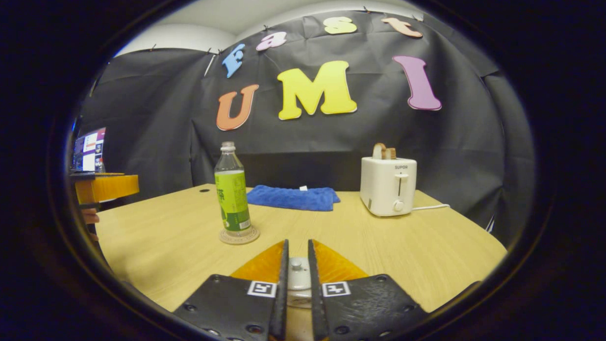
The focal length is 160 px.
Is the point at (338, 89) farther from the camera than the point at (240, 81)? Write 1 for yes and 0 for no.
0
Depth reading at the point at (276, 72)? No need to be exact.
Approx. 767 millimeters
How far from the camera would you say the point at (197, 141) is? No need to be exact.
Approx. 1057 millimeters
what is distance of the point at (304, 75) to the camera
No need to be exact.
Approx. 697 millimeters
